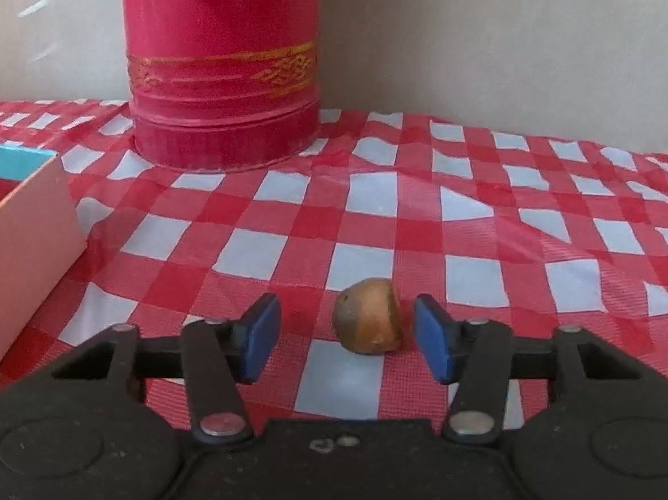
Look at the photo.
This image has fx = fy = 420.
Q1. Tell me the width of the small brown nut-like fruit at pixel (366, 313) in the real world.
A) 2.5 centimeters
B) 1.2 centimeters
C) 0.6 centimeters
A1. A) 2.5 centimeters

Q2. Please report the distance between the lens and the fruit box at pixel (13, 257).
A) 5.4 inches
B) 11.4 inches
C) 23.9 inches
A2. A) 5.4 inches

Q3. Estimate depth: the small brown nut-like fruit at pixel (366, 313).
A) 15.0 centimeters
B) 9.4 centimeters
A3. A) 15.0 centimeters

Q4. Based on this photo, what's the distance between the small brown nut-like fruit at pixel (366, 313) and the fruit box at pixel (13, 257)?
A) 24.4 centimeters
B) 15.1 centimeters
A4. B) 15.1 centimeters

